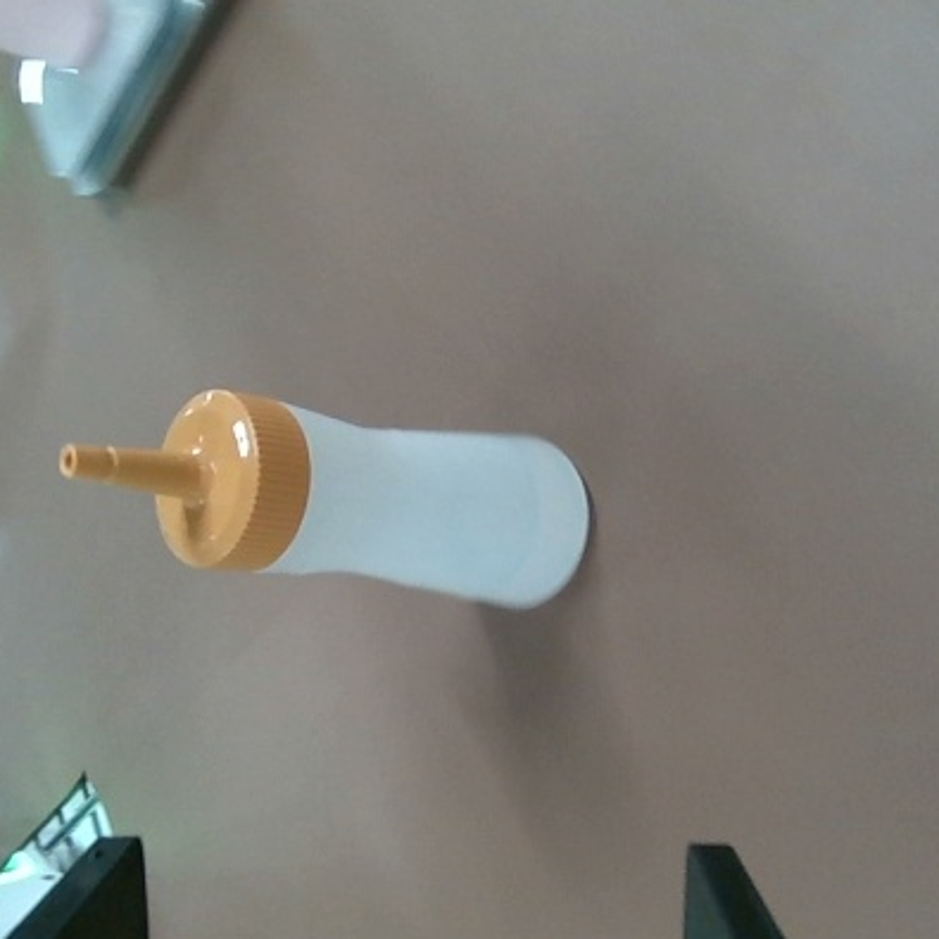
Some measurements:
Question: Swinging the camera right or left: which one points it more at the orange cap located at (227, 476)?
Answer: left

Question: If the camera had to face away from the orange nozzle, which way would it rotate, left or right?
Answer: right

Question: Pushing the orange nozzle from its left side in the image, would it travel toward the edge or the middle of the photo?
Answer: the middle

